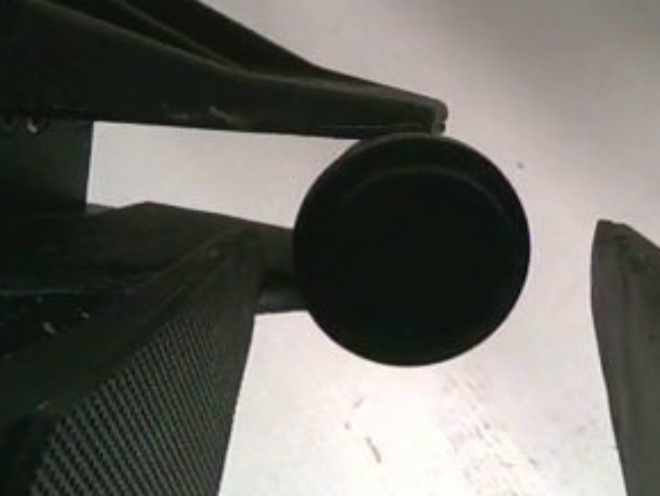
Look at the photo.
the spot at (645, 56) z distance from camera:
28.0cm
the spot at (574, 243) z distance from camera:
28.5cm
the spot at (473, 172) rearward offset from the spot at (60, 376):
4.0cm
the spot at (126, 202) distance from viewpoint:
41.5cm
